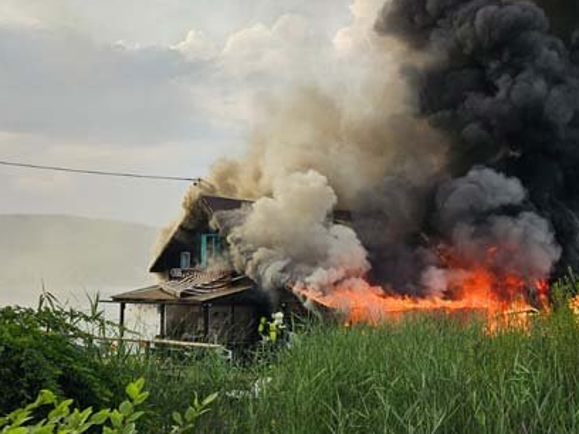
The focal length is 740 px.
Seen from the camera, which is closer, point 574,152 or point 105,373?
point 105,373

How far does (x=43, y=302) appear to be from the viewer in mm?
7881

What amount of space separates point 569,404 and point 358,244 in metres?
22.7

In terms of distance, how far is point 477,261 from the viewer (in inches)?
1172

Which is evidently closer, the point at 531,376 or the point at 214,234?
the point at 531,376

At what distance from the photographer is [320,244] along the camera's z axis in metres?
26.8

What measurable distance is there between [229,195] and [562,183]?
16.2m

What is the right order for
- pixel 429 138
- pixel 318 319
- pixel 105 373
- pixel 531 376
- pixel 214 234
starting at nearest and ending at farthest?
pixel 531 376 → pixel 105 373 → pixel 318 319 → pixel 214 234 → pixel 429 138

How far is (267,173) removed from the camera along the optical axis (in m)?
35.0

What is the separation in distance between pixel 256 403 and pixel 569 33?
34631mm

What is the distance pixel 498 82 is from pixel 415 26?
289 inches

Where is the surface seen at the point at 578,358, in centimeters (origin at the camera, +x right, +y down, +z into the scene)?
(273, 135, 671)

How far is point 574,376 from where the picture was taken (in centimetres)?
644

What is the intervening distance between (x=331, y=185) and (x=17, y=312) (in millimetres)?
28583

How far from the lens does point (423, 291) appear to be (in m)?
29.6

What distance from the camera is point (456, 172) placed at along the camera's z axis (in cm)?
3449

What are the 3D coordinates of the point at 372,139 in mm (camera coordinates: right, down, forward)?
(4269, -3970, 37567)

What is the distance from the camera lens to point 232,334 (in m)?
25.6

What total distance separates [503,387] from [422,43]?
32884mm

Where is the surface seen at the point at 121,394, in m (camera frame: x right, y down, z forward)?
(-1.54, 1.67, 7.33)

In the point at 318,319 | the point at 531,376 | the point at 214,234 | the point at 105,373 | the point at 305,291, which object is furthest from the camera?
the point at 214,234

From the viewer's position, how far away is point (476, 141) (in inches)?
1263

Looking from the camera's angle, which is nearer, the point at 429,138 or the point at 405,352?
the point at 405,352
